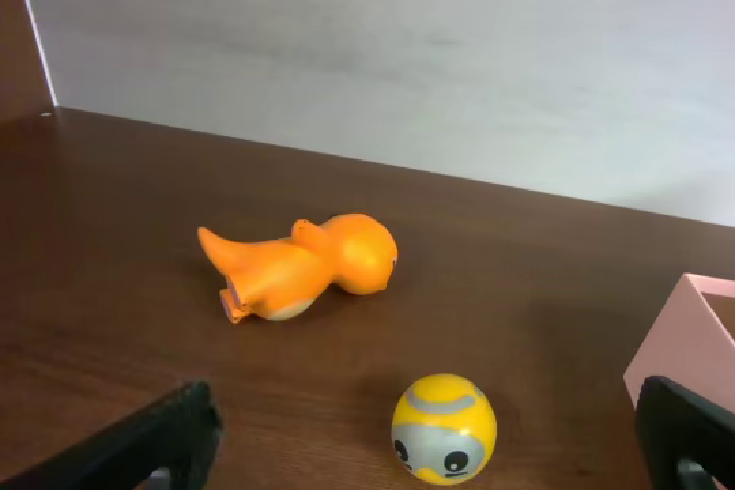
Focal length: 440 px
(1) If the wrist camera were rolled a full turn about its viewing axis before the shot, which side of the orange toy @ (281, 271) would the yellow ball toy @ (444, 426) appear on, left or right?
Solution: right
(2) If the yellow ball toy @ (444, 426) started tipping sideways toward the orange toy @ (281, 271), which side of the yellow ball toy @ (444, 426), left or right as the camera sees it, would need a brace?
Solution: left
(3) If this image loads line by line from the top down, which of the yellow ball toy @ (444, 426) or the orange toy @ (281, 271) appears on screen first?
Solution: the orange toy
